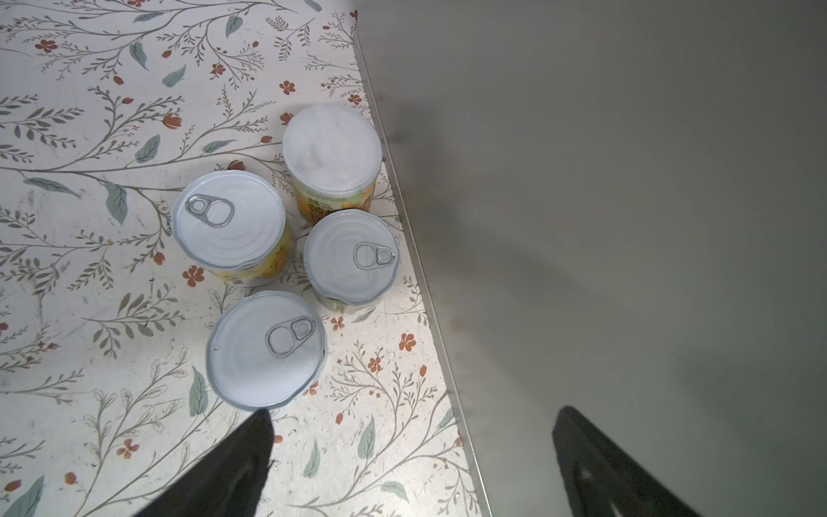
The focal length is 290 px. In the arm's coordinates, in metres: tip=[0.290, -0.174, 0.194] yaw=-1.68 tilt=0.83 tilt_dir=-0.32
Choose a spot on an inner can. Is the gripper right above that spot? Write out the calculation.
Inner can: pixel (351, 254)
Going straight down, the gripper lands at: (365, 389)
Offset right in the picture ≈ -0.021 m
Offset up in the picture ≈ 0.096 m
Picture right, in the arm's axes = (cos(yaw), sin(yaw)) = (cos(-1.68), sin(-1.68)) = (-0.109, -0.994)
Picture up, in the arm's axes = (-sin(yaw), cos(yaw)) = (0.994, -0.109)
Move = offset right * picture right + offset up * picture up = -0.021 * (-0.109, -0.994) + 0.096 * (0.994, -0.109) = (0.098, 0.010) m
New position = tip + move = (0.290, -0.174) + (0.098, 0.010) = (0.388, -0.164) m
Distance to move = sqrt(0.098^2 + 0.010^2) = 0.099 m
Lined up (within 0.02 m)? 0.099 >= 0.02, so no
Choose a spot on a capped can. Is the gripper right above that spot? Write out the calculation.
Capped can: pixel (332, 150)
Going straight down, the gripper lands at: (365, 389)
Offset right in the picture ≈ -0.041 m
Offset up in the picture ≈ 0.164 m
Picture right, in the arm's axes = (cos(yaw), sin(yaw)) = (cos(-1.68), sin(-1.68)) = (-0.109, -0.994)
Picture up, in the arm's axes = (-sin(yaw), cos(yaw)) = (0.994, -0.109)
Move = offset right * picture right + offset up * picture up = -0.041 * (-0.109, -0.994) + 0.164 * (0.994, -0.109) = (0.167, 0.023) m
New position = tip + move = (0.290, -0.174) + (0.167, 0.023) = (0.457, -0.151) m
Distance to move = sqrt(0.167^2 + 0.023^2) = 0.169 m
Lined up (within 0.02 m)? 0.169 >= 0.02, so no
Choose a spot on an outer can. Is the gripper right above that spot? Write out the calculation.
Outer can: pixel (229, 219)
Going straight down, the gripper lands at: (365, 389)
Offset right in the picture ≈ -0.111 m
Offset up in the picture ≈ 0.115 m
Picture right, in the arm's axes = (cos(yaw), sin(yaw)) = (cos(-1.68), sin(-1.68)) = (-0.109, -0.994)
Picture up, in the arm's axes = (-sin(yaw), cos(yaw)) = (0.994, -0.109)
Move = offset right * picture right + offset up * picture up = -0.111 * (-0.109, -0.994) + 0.115 * (0.994, -0.109) = (0.126, 0.098) m
New position = tip + move = (0.290, -0.174) + (0.126, 0.098) = (0.416, -0.076) m
Distance to move = sqrt(0.126^2 + 0.098^2) = 0.160 m
Lined up (within 0.02 m)? 0.160 >= 0.02, so no
